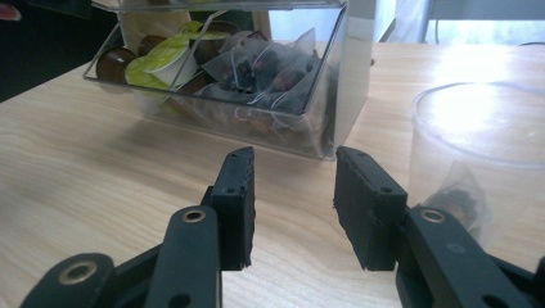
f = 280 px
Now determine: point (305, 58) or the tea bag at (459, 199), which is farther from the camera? point (305, 58)
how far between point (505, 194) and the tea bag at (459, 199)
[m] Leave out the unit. 0.020
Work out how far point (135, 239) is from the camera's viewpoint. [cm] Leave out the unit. 22.0
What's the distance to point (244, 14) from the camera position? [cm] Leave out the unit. 28.8
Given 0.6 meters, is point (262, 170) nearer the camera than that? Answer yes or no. yes
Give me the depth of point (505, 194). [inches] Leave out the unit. 4.8
